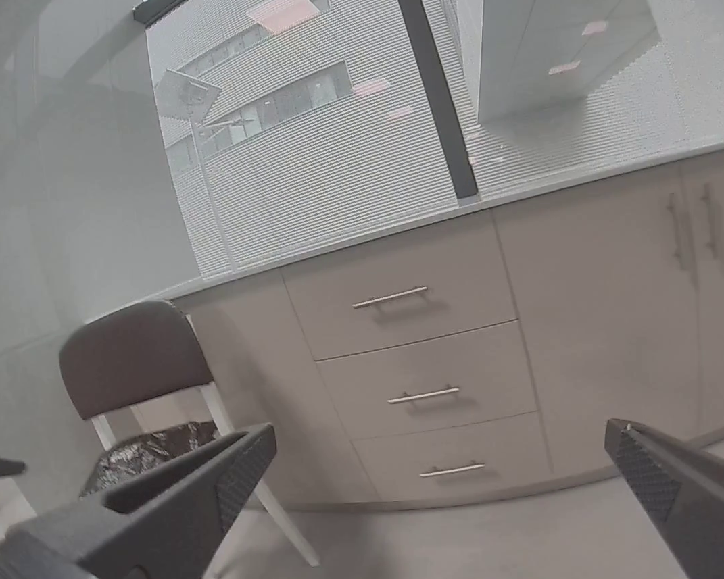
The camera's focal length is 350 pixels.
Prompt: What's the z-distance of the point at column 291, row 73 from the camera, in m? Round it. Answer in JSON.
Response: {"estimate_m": 1.08}

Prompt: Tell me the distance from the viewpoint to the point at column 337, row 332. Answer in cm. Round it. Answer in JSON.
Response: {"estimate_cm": 75}

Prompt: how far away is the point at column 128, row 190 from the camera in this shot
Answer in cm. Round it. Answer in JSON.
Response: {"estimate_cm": 124}

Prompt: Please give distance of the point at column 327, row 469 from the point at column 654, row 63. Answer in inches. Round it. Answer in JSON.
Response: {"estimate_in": 62}

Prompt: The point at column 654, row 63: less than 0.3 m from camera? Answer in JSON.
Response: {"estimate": false}

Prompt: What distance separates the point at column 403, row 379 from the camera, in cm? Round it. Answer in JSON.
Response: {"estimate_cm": 74}

